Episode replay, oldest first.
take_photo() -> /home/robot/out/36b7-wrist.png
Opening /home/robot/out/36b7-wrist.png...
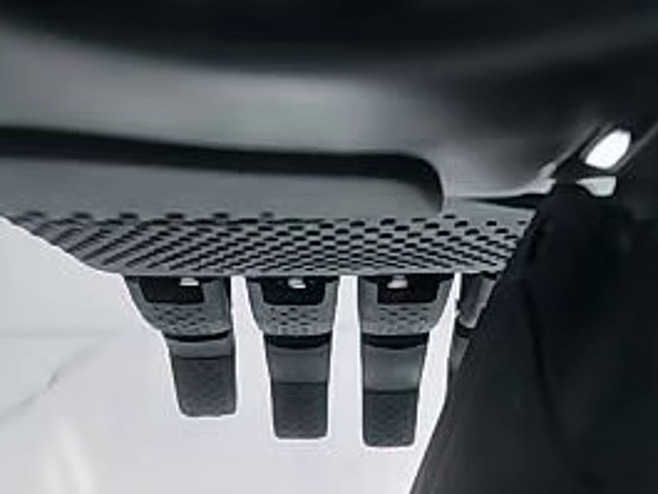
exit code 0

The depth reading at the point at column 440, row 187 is 6.7 cm.
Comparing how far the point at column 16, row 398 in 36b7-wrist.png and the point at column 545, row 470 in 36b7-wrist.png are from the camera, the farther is the point at column 16, row 398 in 36b7-wrist.png.
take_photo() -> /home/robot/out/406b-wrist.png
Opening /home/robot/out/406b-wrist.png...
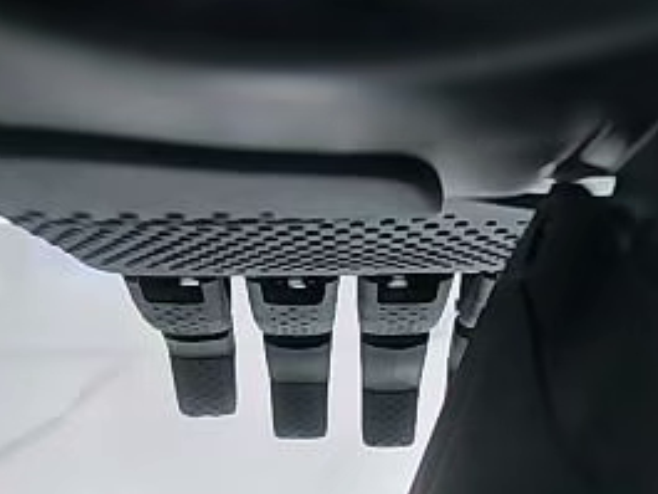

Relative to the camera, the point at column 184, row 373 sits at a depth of 18.3 cm.
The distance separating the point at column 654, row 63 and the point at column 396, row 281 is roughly 8.3 cm.
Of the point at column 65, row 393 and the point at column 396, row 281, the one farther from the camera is the point at column 65, row 393.
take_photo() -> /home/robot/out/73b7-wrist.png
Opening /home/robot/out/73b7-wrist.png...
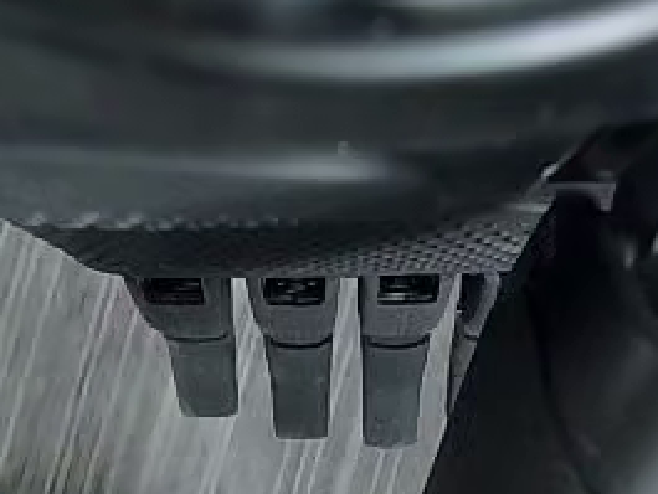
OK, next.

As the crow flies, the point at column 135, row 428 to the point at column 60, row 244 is 45.9 cm.
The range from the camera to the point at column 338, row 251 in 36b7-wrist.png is 10.6 cm.
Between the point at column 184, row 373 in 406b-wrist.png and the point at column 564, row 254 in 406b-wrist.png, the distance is 13.6 cm.
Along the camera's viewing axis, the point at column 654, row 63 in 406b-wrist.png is 5.5 cm out.
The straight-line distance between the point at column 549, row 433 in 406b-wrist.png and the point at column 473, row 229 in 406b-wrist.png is 4.0 cm.
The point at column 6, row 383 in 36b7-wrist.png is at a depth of 74.0 cm.
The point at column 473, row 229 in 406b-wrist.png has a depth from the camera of 9.6 cm.
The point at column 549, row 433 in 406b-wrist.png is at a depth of 6.0 cm.
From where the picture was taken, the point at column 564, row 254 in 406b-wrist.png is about 6.3 cm away.
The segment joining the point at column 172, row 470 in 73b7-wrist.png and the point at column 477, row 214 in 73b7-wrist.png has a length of 49.0 cm.
